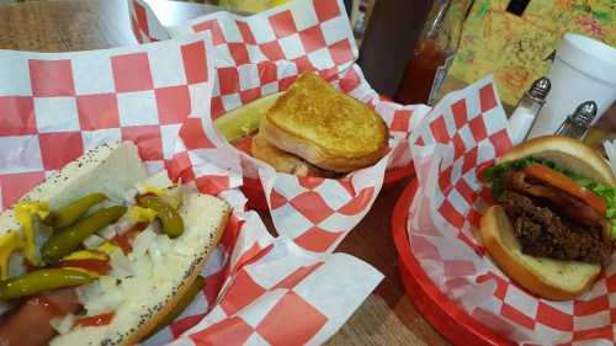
**Which one is deeper in the image, point (21,177) or the toasted bread slice seen at (325,127)?
A: point (21,177)
B: the toasted bread slice seen at (325,127)**
B

**distance camera point (234,89)
A: 649 mm
B: 932 mm
C: 453 mm**
A

**Which is further into the scene, the burger patty or point (109,248)?
A: the burger patty
B: point (109,248)**
A

**Distance of the burger patty seen at (553,232) relative to the tomato slice seen at (567,186)?
A: 64 mm
B: 132 mm
C: 92 mm
D: 44 mm**
D

**Camera distance of the tomato slice seen at (567,186)?
A: 2376 mm
B: 574 mm
C: 1168 mm
D: 282 mm**
B

**Compute the depth of point (452,296) in camera coordinates.
A: 263 mm
B: 511 mm
C: 135 mm**
B

**If I drew a straight line from the toasted bread slice seen at (325,127) to point (452,296), how long would it be?
A: 205 mm
B: 114 mm**
A

